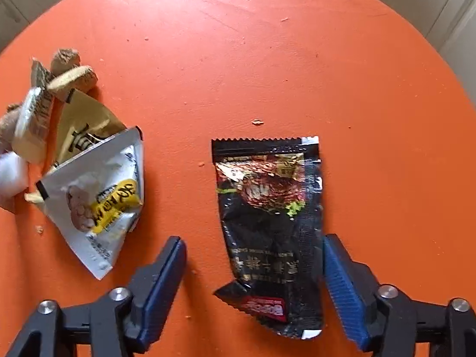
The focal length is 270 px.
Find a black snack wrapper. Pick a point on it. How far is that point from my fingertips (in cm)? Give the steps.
Where the fingertips would meet: pixel (253, 245), depth ≈ 12.9 cm
Black snack wrapper: pixel (269, 181), depth ≈ 11.4 cm
Forward = object depth - fingertip depth = 11.4 - 12.9 = -1.5 cm
Right of the fingertips ≈ 0.7 cm
Down from the fingertips ≈ -3.3 cm
Total distance = √(forward² + right² + down²) = √((-1.5)² + 0.7² + (-3.3)²) = 3.7 cm
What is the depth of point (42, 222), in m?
0.126
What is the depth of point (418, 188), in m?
0.119
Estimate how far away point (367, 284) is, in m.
0.076
